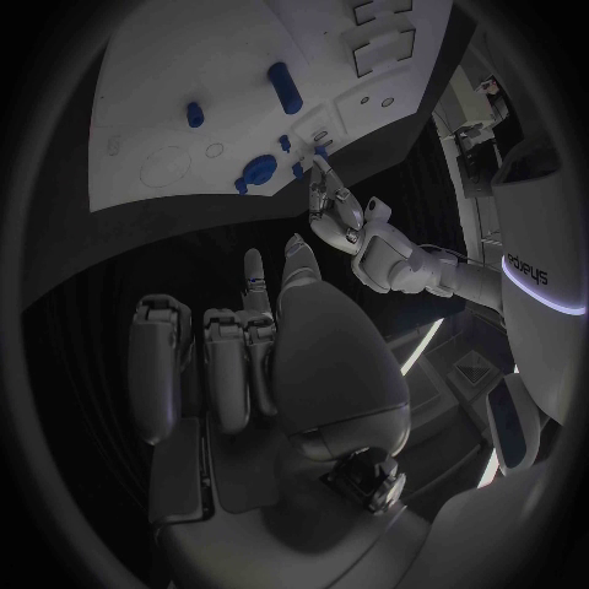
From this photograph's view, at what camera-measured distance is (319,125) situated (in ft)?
0.628

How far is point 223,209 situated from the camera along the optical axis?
0.342 metres

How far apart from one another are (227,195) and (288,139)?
151 millimetres

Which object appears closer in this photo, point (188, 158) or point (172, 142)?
point (172, 142)

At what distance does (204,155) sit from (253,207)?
11.28 inches

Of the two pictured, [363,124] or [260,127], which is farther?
[363,124]

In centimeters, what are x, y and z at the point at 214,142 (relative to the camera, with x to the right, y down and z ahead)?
(-8.9, -14.1, 14.8)

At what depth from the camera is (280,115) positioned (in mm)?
157

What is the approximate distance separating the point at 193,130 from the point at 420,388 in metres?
2.906

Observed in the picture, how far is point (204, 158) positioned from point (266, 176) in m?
0.115

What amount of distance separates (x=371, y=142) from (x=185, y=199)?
16.47 inches

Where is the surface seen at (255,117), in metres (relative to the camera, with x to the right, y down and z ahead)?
(-0.036, -0.146, 0.130)

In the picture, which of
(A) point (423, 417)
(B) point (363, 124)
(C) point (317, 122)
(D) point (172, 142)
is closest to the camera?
(D) point (172, 142)

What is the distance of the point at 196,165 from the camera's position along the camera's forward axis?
6.52 inches

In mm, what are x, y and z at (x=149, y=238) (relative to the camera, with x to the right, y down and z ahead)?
(-280, -88, 246)

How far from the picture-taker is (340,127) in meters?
0.218

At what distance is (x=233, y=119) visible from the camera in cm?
11.9

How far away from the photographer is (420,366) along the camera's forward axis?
5.928ft

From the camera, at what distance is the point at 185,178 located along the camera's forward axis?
0.572ft

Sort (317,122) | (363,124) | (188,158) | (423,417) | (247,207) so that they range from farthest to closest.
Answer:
(423,417), (247,207), (363,124), (317,122), (188,158)

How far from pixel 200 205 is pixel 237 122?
18.3 centimetres

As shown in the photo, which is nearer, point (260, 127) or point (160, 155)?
point (160, 155)

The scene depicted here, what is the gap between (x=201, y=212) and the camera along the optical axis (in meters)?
0.298
